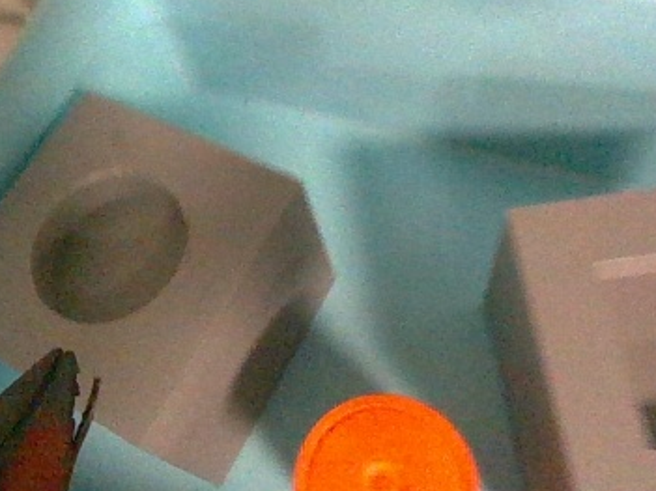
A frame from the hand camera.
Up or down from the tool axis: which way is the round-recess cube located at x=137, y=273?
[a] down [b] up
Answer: a
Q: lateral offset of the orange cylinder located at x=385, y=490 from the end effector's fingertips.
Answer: 16 mm right.
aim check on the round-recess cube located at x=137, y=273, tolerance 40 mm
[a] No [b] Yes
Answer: a
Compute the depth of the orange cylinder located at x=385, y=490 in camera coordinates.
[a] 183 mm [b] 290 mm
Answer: a
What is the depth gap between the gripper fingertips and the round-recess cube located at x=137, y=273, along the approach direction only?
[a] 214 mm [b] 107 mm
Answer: b
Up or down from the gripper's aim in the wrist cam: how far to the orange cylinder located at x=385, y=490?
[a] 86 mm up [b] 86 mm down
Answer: b
